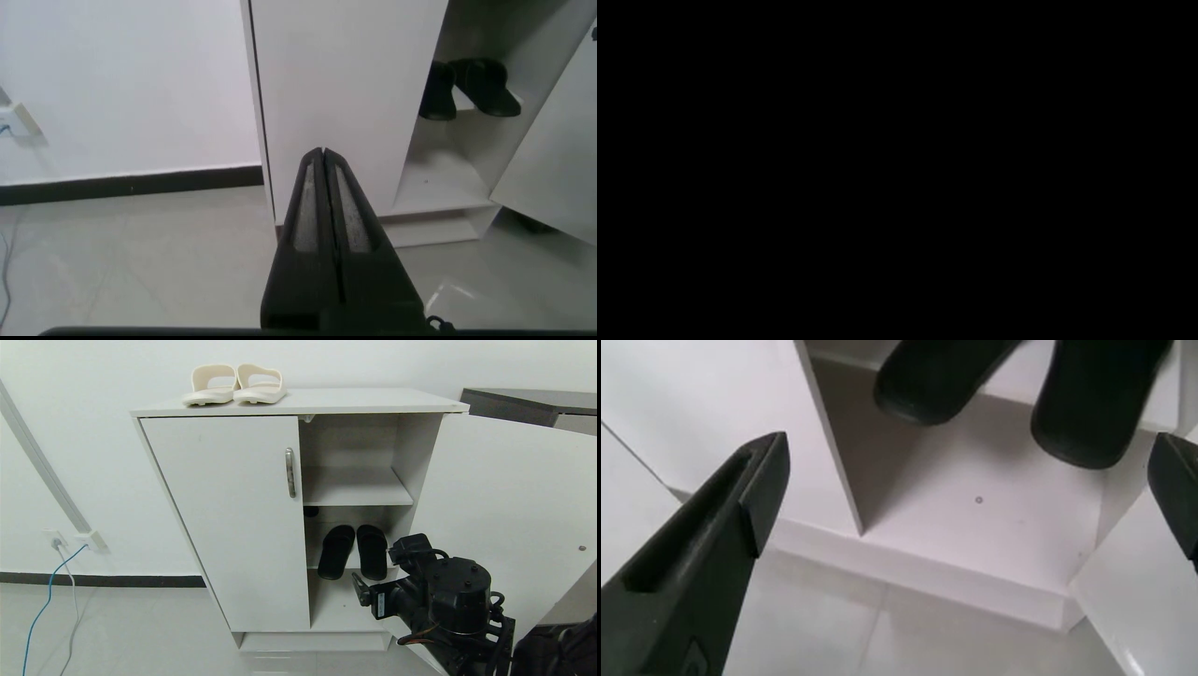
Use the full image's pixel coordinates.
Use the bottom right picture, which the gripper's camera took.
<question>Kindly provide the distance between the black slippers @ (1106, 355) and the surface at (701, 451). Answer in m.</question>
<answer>Approximately 0.395 m.</answer>
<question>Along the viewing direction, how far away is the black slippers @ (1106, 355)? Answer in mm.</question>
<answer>Somewhere near 363 mm.</answer>
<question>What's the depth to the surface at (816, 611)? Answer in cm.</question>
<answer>Roughly 71.3 cm.</answer>
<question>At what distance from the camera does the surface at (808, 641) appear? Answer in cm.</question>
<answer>Somewhere near 69.9 cm.</answer>
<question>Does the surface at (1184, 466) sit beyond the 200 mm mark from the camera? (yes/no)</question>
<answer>no</answer>
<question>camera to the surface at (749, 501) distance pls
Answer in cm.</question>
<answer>Roughly 10.3 cm from the viewpoint.</answer>
